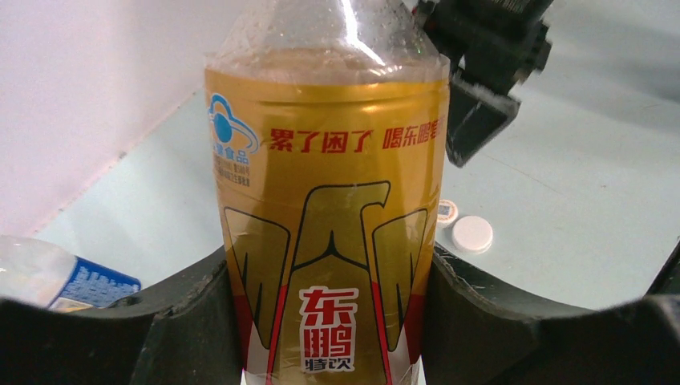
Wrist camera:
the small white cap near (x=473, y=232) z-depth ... 35 centimetres
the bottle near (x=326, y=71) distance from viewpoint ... 7 centimetres
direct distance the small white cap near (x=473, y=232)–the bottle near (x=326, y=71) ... 32 centimetres
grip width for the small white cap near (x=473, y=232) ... 4 centimetres
